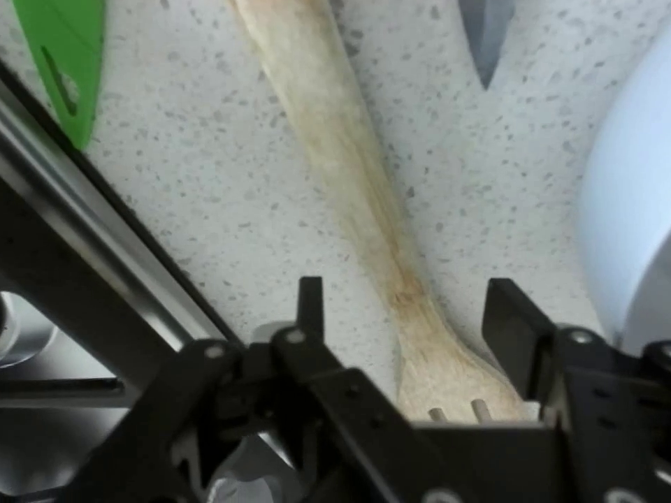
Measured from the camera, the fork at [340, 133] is 15 cm away.
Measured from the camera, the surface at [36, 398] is 19 cm away.
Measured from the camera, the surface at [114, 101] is 16 cm away.
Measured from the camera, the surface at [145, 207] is 18 cm away.
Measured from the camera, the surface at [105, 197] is 18 cm away.
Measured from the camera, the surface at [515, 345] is 15 cm away.
